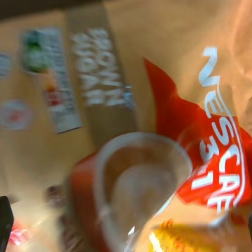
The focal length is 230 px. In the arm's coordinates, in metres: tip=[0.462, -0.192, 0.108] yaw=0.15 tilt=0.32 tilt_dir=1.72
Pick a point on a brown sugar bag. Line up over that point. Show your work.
Brown sugar bag: at (85, 63)
Spot straight below the gripper: (133, 160)
Offset right in the picture ≈ -0.035 m
Offset up in the picture ≈ 0.072 m
Picture right, in the arm's axes = (cos(yaw), sin(yaw)) = (cos(0.15), sin(0.15)) = (0.989, 0.149)
Picture up, in the arm's axes = (-sin(yaw), cos(yaw)) = (-0.149, 0.989)
Move = offset right × picture right + offset up × picture up = -0.035 × (0.989, 0.149) + 0.072 × (-0.149, 0.989) = (-0.045, 0.066) m
New position = tip + move = (0.462, -0.192) + (-0.045, 0.066) = (0.417, -0.126) m
Distance to move = √((-0.045)² + 0.066²) = 0.080 m
Already lined up (within 0.02 m)? 0.080 ≥ 0.02, so no
